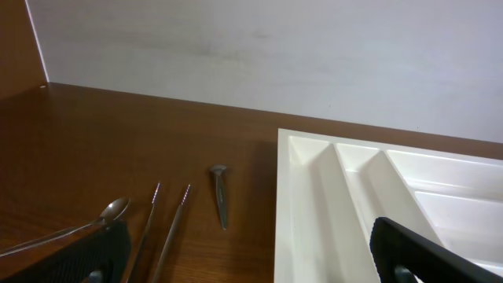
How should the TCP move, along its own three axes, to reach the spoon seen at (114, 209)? 16.6 cm left, 13.5 cm down and 16.7 cm forward
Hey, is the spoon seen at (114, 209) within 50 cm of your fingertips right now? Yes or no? yes
